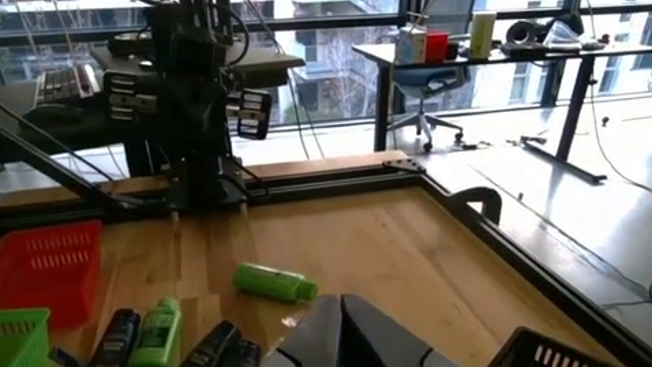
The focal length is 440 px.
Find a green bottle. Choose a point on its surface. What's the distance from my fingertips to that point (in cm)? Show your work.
Where the fingertips would meet: at (347, 307), depth ≈ 10.9 cm
Green bottle: at (153, 356), depth ≈ 40.3 cm
Forward = object depth - fingertip depth = 40.3 - 10.9 = 29.4 cm
Right of the fingertips ≈ -14.8 cm
Down from the fingertips ≈ 9.5 cm
Distance = √(forward² + right² + down²) = √(29.4² + (-14.8)² + 9.5²) = 34.3 cm
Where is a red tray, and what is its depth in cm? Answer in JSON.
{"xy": [41, 269], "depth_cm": 56.3}
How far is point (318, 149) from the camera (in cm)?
330.8
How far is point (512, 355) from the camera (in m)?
0.37
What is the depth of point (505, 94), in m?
3.78
